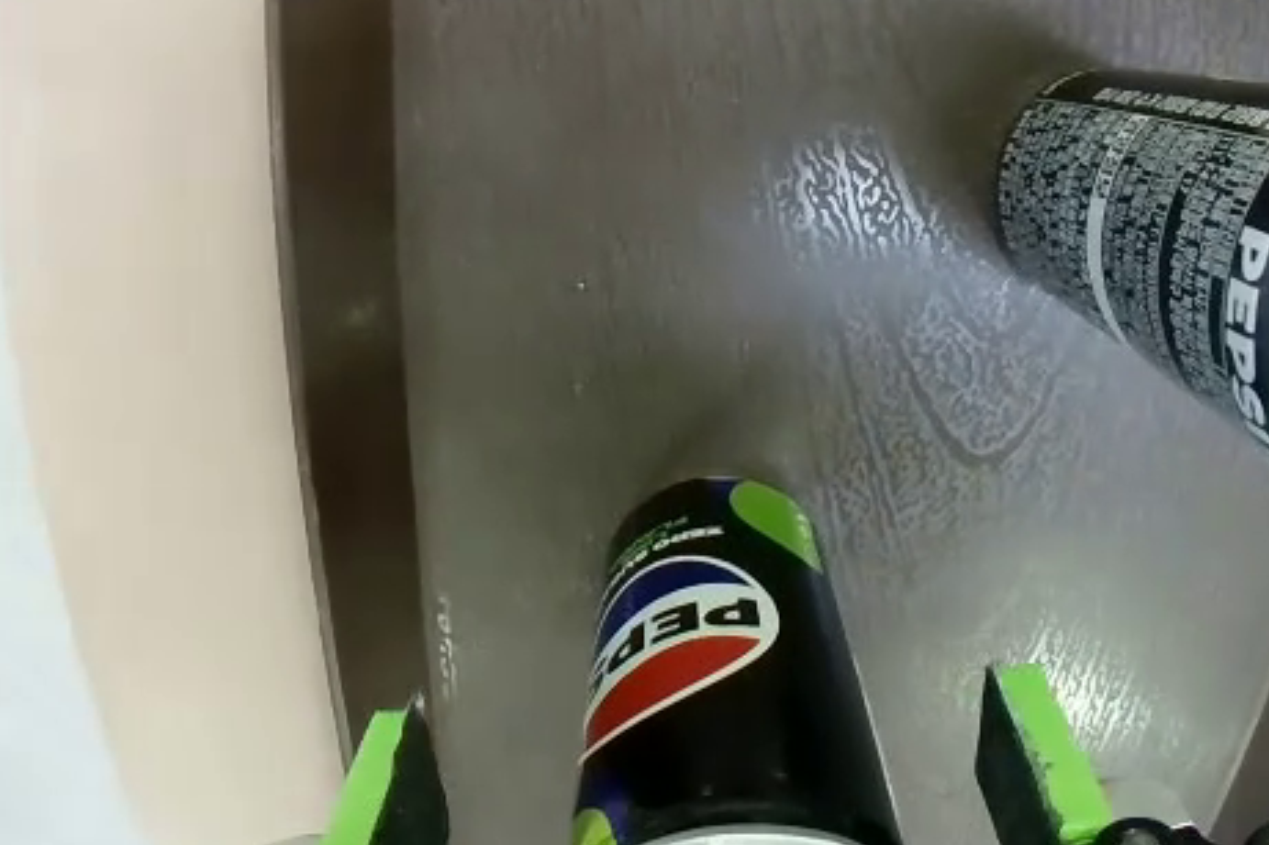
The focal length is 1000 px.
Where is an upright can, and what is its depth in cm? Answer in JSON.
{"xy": [719, 741], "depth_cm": 13.6}
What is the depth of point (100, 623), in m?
0.258
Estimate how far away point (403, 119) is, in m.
0.204
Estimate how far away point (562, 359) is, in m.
0.222
